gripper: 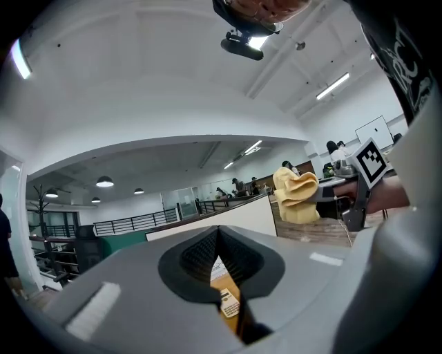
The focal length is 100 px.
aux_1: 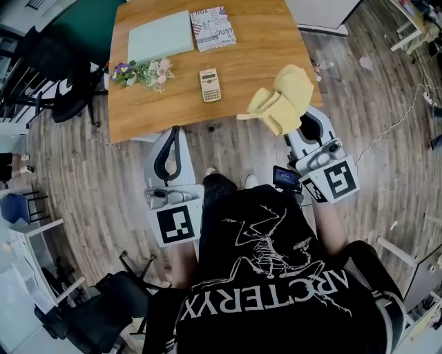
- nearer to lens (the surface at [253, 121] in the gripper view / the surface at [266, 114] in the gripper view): The surface at [253, 121] in the gripper view
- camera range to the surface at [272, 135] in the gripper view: 7.7 feet
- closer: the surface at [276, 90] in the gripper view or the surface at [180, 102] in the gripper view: The surface at [180, 102] in the gripper view
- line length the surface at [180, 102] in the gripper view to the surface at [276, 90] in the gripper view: 9.9 feet
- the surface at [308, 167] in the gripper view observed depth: 13.0 feet
